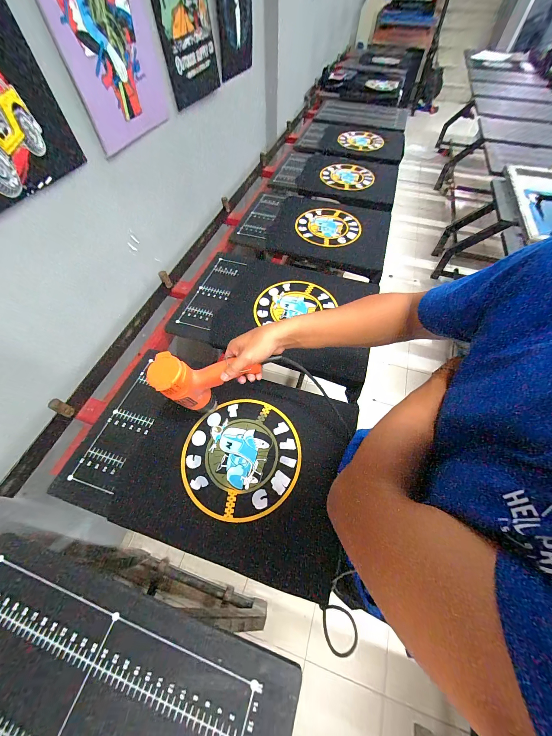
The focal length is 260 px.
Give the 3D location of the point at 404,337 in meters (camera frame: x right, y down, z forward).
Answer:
(0.229, -0.053, 0.464)

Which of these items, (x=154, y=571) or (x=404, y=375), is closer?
(x=154, y=571)

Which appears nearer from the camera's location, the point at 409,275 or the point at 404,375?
the point at 404,375

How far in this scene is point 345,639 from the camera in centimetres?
111.4

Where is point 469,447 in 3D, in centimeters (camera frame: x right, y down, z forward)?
(20.0, 8.3, 26.6)

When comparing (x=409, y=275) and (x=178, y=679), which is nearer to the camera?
(x=178, y=679)

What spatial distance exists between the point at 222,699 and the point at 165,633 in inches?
5.02

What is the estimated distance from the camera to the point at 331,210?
3.897 feet

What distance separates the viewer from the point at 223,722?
361mm

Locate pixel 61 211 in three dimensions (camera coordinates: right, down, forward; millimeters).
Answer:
(-545, -396, 666)

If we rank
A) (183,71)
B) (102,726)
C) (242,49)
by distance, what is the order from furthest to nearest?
(242,49) → (183,71) → (102,726)

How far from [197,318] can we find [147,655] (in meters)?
0.740

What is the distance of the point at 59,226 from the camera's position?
0.680m

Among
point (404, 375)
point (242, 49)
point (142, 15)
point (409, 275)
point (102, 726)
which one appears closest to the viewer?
point (102, 726)

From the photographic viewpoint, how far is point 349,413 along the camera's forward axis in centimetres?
63.3

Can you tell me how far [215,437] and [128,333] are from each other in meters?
0.415

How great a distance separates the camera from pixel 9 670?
1.296 ft

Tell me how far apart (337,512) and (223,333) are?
640 millimetres

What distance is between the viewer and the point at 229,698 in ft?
1.231

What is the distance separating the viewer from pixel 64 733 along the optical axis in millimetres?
362

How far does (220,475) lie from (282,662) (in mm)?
315

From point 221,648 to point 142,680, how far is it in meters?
0.122

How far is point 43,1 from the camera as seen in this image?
49.5 centimetres
